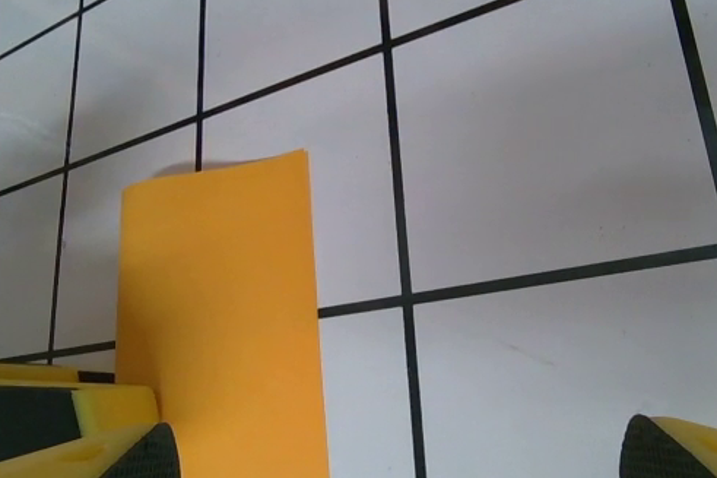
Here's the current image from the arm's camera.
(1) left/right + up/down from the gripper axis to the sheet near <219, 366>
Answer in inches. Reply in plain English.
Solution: In the end effector's frame, pointing the fingers straight at the sheet near <219, 366> calls for a shift of 2.7 in to the left and 3.0 in down.
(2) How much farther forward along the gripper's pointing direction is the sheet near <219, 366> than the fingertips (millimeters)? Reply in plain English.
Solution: Depth-wise, along the approach, the sheet near <219, 366> lies in front of the fingers by 116 mm.
